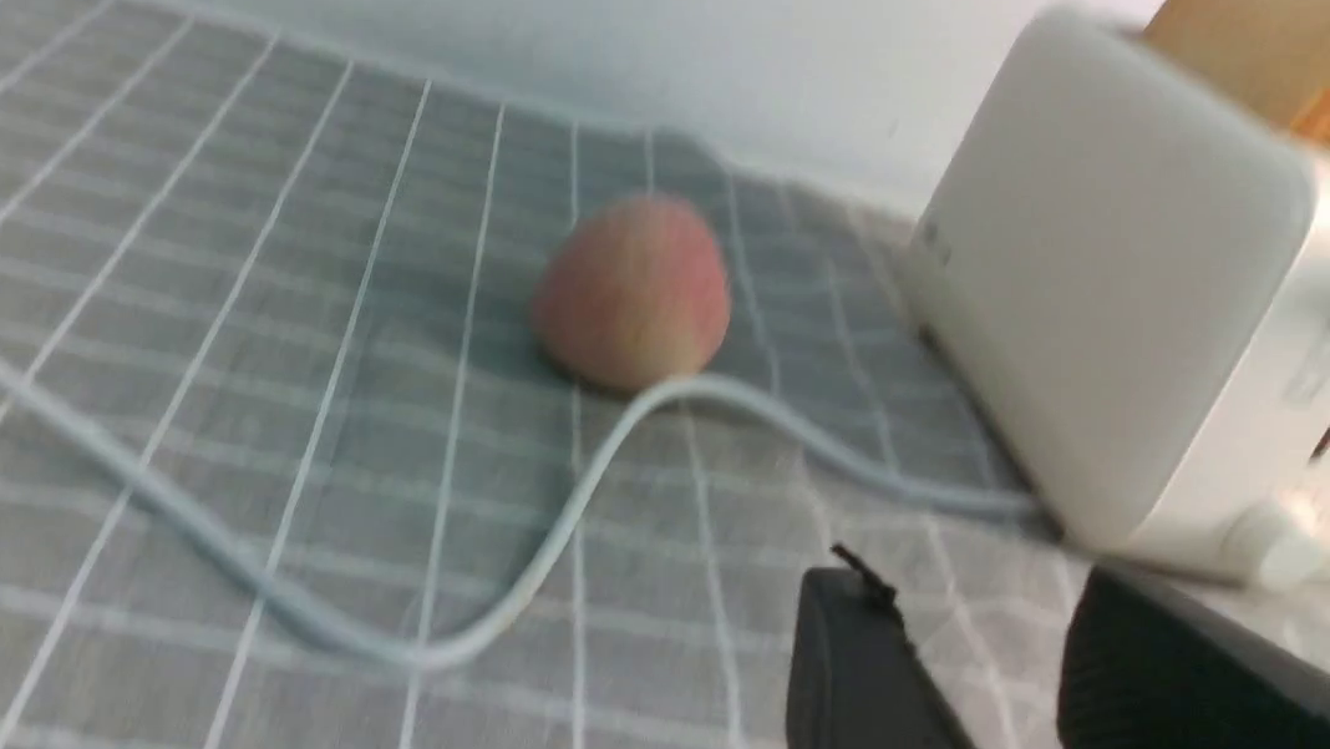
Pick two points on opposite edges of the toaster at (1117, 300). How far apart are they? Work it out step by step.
Physical span ≈ 21.7 cm
Endpoints: (1117, 33), (1117, 553)
Apparent span = 553 - 33 = 520 px
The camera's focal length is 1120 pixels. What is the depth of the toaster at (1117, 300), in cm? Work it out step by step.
Depth = focal length · physical span / apparent span = 1120 · 21.7 / 520 = 46.7 cm
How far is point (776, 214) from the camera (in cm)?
64.9
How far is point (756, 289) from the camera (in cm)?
55.1
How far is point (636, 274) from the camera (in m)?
0.417
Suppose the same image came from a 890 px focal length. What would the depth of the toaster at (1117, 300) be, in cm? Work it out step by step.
Depth = focal length · physical span / apparent span = 890 · 21.7 / 520 = 37.1 cm
